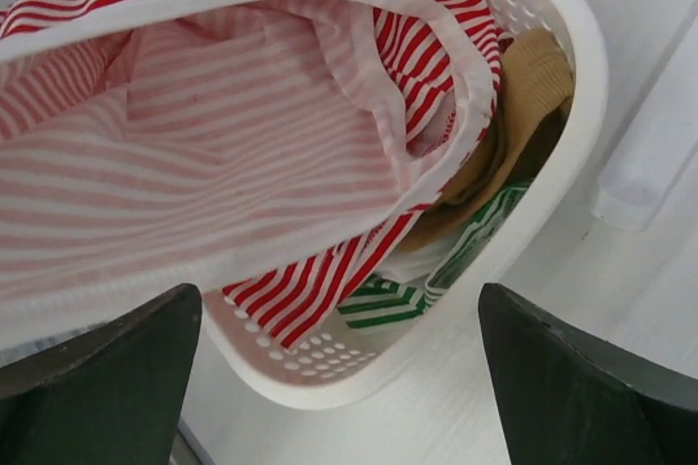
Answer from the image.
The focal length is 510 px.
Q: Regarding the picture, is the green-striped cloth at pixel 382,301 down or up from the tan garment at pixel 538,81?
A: Down.
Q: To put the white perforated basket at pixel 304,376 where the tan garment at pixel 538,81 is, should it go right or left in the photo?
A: Right.
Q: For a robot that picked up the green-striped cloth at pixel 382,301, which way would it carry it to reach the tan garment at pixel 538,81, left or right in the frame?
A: Right.
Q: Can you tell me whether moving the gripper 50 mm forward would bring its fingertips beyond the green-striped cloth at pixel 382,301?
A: No.
